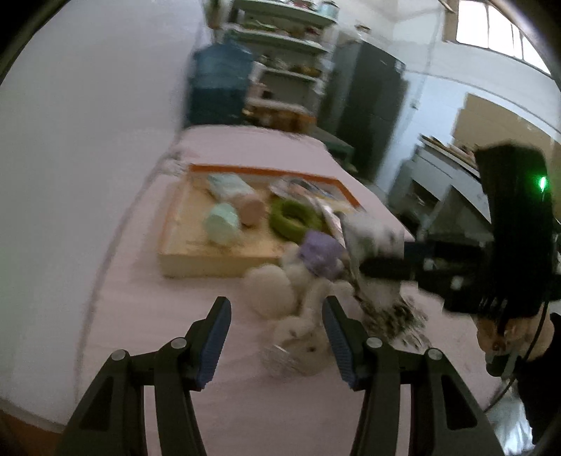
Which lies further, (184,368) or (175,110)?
(175,110)

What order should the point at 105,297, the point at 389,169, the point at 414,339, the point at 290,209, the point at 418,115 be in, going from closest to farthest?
the point at 105,297 < the point at 414,339 < the point at 290,209 < the point at 418,115 < the point at 389,169

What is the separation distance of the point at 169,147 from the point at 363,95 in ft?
6.074

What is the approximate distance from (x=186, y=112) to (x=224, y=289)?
0.863m

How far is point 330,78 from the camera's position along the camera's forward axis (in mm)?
1628

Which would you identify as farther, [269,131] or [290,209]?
[269,131]

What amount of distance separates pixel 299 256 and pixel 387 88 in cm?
224.7

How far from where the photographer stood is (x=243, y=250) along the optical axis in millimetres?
256

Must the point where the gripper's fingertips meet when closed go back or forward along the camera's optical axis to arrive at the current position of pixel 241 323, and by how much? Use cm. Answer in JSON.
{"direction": "forward", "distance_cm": 5.6}

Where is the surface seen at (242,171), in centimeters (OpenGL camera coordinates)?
(-6.4, 13.4, -37.5)

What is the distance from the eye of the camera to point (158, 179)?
0.359 m

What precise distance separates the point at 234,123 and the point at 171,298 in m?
0.873

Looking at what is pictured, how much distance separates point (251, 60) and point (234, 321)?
0.960 meters

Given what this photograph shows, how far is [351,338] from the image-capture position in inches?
3.13

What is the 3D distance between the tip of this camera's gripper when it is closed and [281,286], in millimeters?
51

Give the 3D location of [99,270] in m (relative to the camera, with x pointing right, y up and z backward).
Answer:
(-0.210, -0.030, -0.187)

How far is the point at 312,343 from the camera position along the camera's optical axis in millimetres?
151

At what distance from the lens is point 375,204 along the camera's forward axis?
1.528ft

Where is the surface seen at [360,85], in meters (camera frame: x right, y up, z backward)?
(0.758, 1.446, -1.452)

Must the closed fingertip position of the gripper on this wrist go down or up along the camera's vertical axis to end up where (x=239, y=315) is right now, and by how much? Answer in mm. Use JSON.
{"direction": "down", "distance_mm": 32}

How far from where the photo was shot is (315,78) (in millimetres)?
1498

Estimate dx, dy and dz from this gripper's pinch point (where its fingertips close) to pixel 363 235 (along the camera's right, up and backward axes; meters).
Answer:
(0.061, 0.041, -0.013)

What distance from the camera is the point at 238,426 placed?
0.114 meters

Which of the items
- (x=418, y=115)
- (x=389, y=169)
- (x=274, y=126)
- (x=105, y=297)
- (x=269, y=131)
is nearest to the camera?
(x=105, y=297)

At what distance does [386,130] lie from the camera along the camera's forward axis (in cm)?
182.1

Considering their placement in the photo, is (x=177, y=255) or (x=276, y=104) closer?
(x=177, y=255)

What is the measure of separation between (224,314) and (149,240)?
19.3cm
